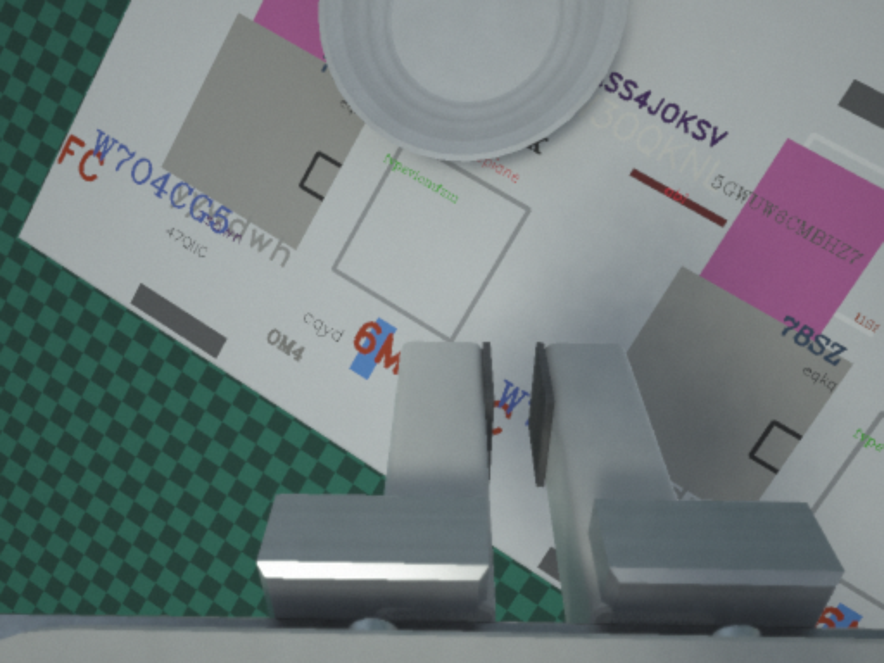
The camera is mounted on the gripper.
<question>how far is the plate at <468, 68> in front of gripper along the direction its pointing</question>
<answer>26.0 cm.</answer>
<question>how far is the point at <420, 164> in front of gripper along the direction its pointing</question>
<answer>24.4 cm.</answer>
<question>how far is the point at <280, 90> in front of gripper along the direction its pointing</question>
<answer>27.5 cm.</answer>
